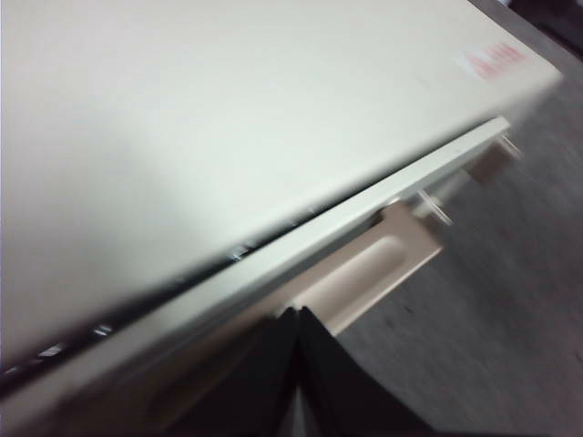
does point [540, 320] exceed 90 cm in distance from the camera No.
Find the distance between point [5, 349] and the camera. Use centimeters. Around 9.2 cm.
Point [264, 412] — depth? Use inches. Around 3.0 in.
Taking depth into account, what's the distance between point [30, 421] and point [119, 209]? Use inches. Around 2.2 in.
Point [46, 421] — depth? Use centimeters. Around 9.1 cm.
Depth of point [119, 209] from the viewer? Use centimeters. Around 11.8 cm.
